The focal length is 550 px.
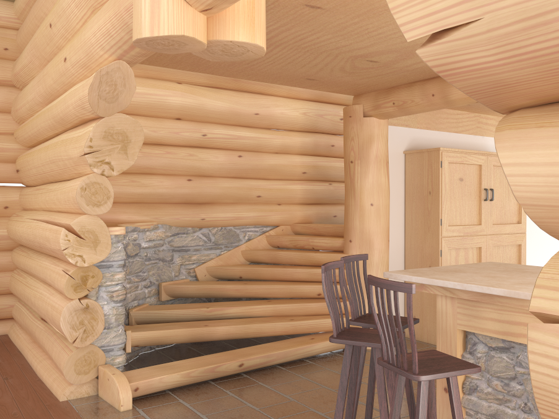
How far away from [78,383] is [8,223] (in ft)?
10.6

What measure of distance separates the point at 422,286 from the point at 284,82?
317cm

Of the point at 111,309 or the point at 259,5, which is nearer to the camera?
the point at 259,5

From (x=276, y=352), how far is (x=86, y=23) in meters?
3.56

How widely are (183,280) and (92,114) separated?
286 cm

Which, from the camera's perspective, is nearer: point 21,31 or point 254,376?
point 254,376

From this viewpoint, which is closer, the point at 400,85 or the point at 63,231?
the point at 63,231

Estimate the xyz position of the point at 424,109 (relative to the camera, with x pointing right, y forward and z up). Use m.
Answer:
(1.56, 5.89, 1.07)

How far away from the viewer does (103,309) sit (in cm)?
503

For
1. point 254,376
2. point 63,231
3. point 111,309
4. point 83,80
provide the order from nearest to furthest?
point 83,80 < point 63,231 < point 111,309 < point 254,376

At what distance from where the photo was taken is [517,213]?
752 centimetres

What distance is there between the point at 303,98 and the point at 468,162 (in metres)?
2.42

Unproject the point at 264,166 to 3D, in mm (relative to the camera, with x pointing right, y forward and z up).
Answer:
(-197, 7307, 576)

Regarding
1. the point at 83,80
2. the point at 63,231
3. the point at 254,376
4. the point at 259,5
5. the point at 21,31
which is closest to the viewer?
the point at 259,5

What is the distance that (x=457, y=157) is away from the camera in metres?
6.74

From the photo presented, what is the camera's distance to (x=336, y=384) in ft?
17.1

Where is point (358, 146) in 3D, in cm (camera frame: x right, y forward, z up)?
(94, 657, 75)

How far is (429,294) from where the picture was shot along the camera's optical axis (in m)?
6.73

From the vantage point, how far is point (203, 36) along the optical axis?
3.02 m

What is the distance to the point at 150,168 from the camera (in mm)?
6473

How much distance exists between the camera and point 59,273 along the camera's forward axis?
16.6ft

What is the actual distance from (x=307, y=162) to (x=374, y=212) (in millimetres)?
1526

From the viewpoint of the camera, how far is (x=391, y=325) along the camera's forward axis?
9.34 ft
